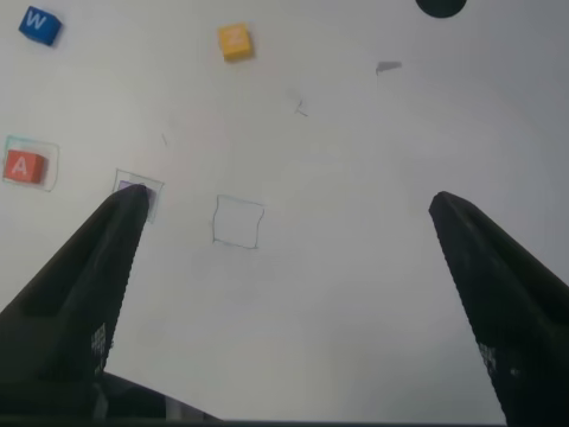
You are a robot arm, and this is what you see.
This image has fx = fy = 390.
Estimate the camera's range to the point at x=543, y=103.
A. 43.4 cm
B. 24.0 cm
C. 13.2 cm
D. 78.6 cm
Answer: A
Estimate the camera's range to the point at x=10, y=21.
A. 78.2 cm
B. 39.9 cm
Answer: B
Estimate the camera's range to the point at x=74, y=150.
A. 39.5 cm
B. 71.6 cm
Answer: A
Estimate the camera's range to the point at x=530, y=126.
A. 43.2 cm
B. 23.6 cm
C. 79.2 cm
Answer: A
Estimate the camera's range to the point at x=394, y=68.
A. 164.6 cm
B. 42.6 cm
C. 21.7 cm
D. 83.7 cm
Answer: B
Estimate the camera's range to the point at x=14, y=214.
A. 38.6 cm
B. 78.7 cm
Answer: A
